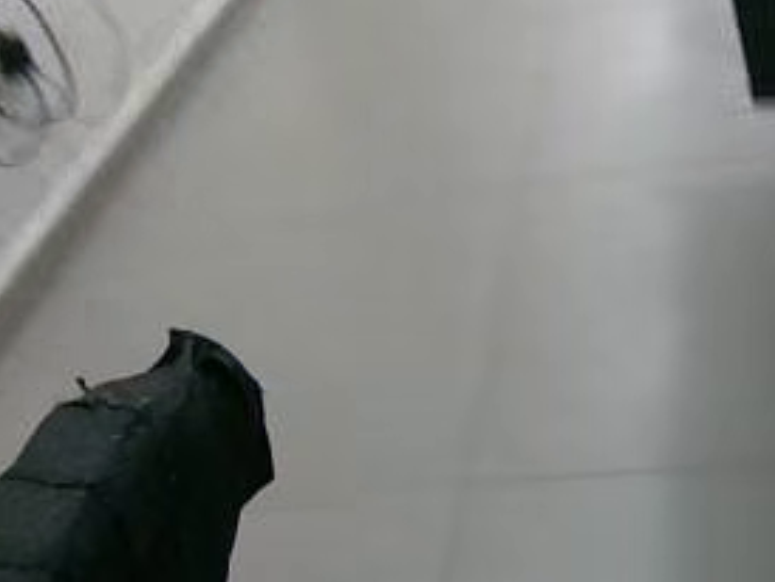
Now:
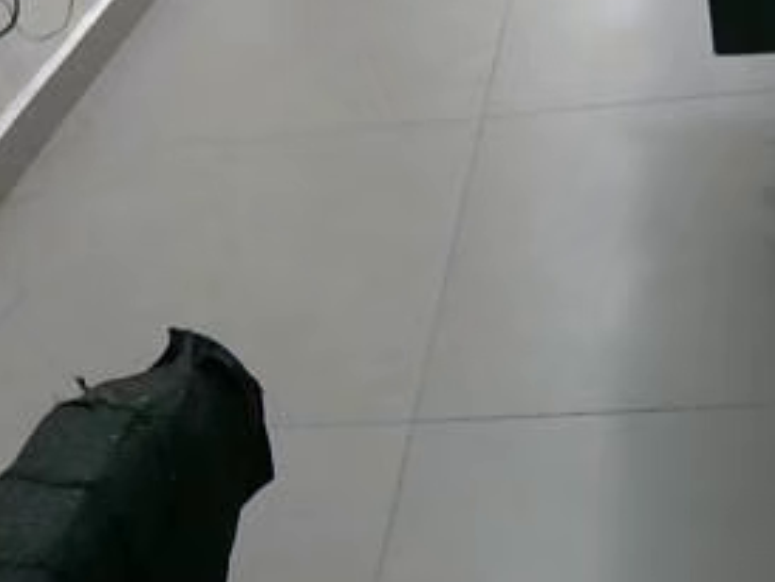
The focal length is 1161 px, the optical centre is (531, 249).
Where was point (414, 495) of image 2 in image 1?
[465, 559]
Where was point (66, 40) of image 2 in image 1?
[115, 122]
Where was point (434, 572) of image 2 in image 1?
out of view
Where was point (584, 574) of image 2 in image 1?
out of view
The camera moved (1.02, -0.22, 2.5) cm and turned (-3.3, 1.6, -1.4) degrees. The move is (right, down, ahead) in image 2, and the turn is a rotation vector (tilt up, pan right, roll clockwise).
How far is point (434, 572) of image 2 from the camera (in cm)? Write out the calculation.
Same point in image 1: out of view, so can't triangulate
Estimated depth ≈ 98.6 cm
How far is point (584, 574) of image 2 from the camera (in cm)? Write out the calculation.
Same point in image 1: out of view, so can't triangulate
Estimated depth ≈ 95.9 cm
